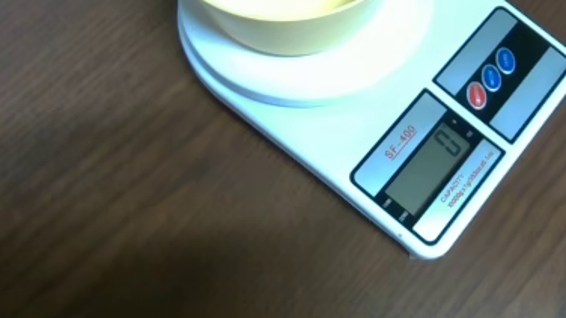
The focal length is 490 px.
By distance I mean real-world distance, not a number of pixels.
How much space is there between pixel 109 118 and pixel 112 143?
0.017 meters

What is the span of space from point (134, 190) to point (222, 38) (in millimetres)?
95

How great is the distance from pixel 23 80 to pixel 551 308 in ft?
1.067

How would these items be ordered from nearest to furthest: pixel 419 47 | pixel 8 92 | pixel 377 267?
pixel 377 267, pixel 419 47, pixel 8 92

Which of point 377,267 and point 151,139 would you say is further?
point 151,139

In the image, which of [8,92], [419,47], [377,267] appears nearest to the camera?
[377,267]

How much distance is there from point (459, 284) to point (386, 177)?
6.7 centimetres

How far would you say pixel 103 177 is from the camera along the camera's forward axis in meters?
0.284

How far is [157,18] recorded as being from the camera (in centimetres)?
32.4

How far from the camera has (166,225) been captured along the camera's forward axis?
0.268 meters

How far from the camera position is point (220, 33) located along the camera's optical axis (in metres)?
0.264

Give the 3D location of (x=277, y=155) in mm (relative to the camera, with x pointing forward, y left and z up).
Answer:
(277, 2, 1)

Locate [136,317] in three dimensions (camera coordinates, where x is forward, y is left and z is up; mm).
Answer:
(251, 73, -79)

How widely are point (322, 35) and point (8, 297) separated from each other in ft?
0.676

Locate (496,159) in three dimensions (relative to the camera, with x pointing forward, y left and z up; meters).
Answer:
(0.247, -0.112, 0.000)

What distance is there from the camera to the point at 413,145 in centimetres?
25.0

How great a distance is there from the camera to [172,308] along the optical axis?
25.0cm

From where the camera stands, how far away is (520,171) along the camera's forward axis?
0.258 metres

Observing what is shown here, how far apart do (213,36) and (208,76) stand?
0.071 feet

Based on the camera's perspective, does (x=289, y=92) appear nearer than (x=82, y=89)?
Yes

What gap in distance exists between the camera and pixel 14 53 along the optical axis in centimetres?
32.4

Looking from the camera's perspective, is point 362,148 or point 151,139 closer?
point 362,148

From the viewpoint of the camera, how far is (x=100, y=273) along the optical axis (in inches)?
10.31
